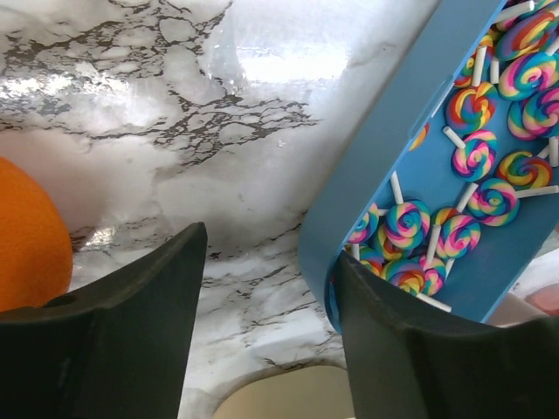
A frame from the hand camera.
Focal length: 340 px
How far does the camera sit from the spot at pixel (85,116)?
A) 12.8 cm B) 6.8 cm
Answer: A) 12.8 cm
Which of these two is further from the camera: the spot at pixel (305,64), the spot at pixel (486,298)?
A) the spot at pixel (305,64) B) the spot at pixel (486,298)
Answer: B) the spot at pixel (486,298)
Between the spot at pixel (65,30) and the spot at pixel (472,258), which is further from where the shot was taken?
A) the spot at pixel (65,30) B) the spot at pixel (472,258)
Answer: B) the spot at pixel (472,258)
So how far away from us is the spot at pixel (297,326) in this picture?
A) 19.3 cm B) 34.0 cm
Answer: A) 19.3 cm
Check whether the distance from the camera to the spot at pixel (11,117) exceeds 28 cm.
A) No B) Yes
Answer: A) No
From the spot at pixel (65,30), how far is the spot at pixel (297,326)?
A) 11.6 cm B) 7.9 cm C) 5.4 cm D) 17.1 cm
Answer: D) 17.1 cm
